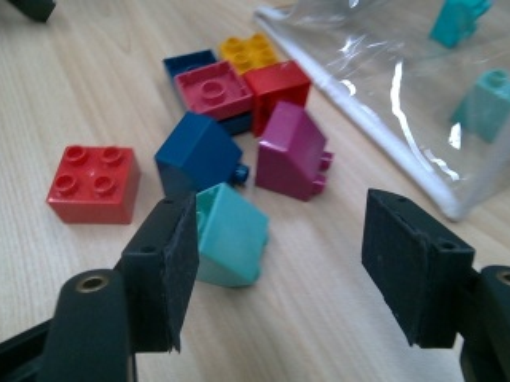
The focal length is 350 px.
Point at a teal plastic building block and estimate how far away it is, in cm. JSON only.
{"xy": [231, 220], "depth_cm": 13.4}
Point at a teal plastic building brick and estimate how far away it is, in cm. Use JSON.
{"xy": [448, 21], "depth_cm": 24.6}
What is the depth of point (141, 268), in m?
0.07
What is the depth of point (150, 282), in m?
0.07
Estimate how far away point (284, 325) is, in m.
0.14
